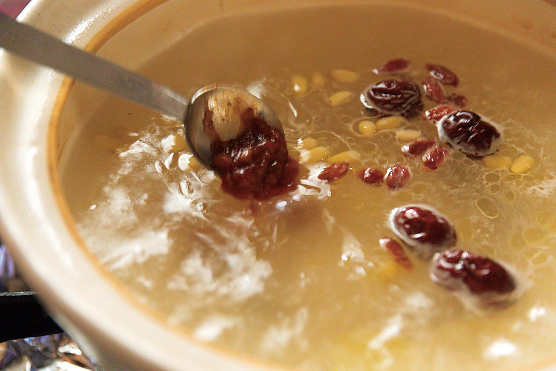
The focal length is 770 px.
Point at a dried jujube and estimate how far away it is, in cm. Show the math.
Pixel: (470, 133)
Edges: (437, 123), (501, 143)
Apparent span = √((501 − 437)² + (143 − 123)²) = 67 px
Real span ≈ 2.3 cm
Depth = focal length × real span / apparent span = 770 × 2.3 / 67 = 26.4 cm
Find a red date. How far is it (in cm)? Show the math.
Pixel: (471, 272)
Edges: (433, 265), (515, 282)
Apparent span = √((515 − 433)² + (282 − 265)²) = 84 px
Real span ≈ 2.5 cm
Depth = focal length × real span / apparent span = 770 × 2.5 / 84 = 22.9 cm
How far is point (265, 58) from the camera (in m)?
0.297
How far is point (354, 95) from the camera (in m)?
0.286
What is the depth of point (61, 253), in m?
0.203
